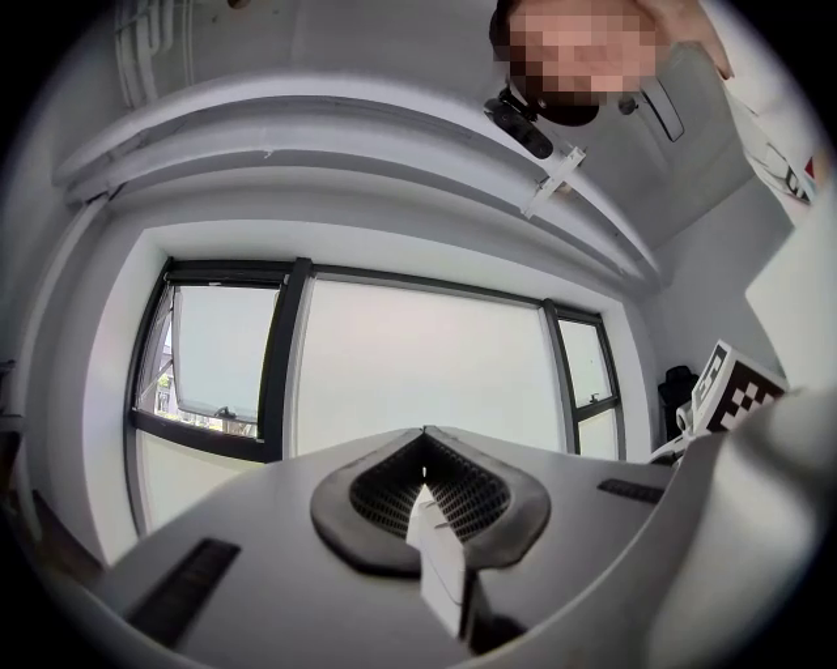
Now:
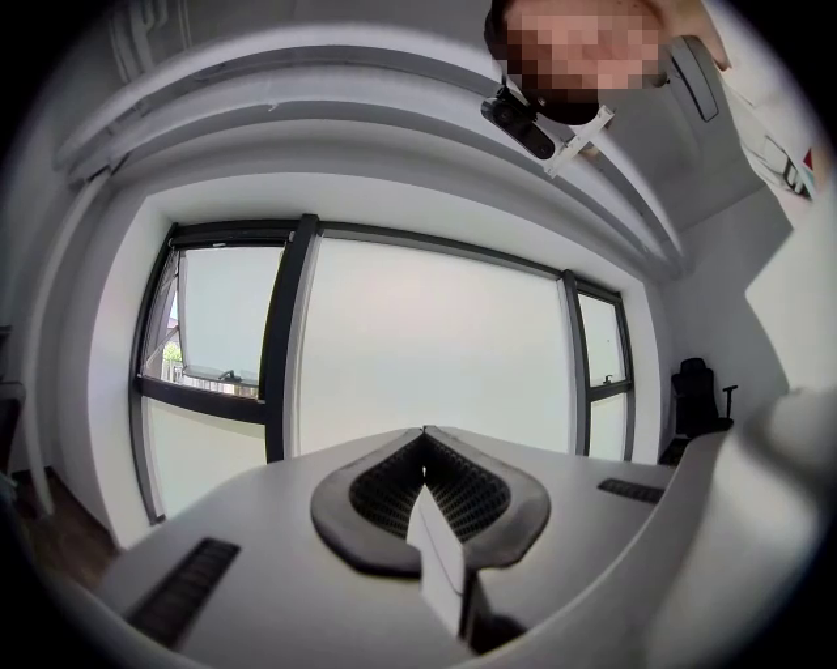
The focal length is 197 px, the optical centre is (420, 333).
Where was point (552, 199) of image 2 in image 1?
[530, 235]
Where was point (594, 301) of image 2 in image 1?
[575, 324]
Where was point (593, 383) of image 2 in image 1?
[579, 403]
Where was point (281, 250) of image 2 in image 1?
[277, 291]
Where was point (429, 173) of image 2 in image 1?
[416, 219]
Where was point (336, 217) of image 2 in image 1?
[329, 261]
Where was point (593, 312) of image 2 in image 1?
[574, 336]
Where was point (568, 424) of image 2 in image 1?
[557, 444]
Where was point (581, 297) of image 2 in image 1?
[561, 322]
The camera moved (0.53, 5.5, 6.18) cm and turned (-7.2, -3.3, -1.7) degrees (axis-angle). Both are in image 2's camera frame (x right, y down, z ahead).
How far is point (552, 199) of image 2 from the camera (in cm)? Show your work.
Match in image 1: (530, 235)
Lens distortion: too large to triangulate
Estimated depth ~ 89.2 cm
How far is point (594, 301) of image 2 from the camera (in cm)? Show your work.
Match in image 1: (575, 324)
Lens distortion: too large to triangulate
Estimated depth ~ 131.1 cm
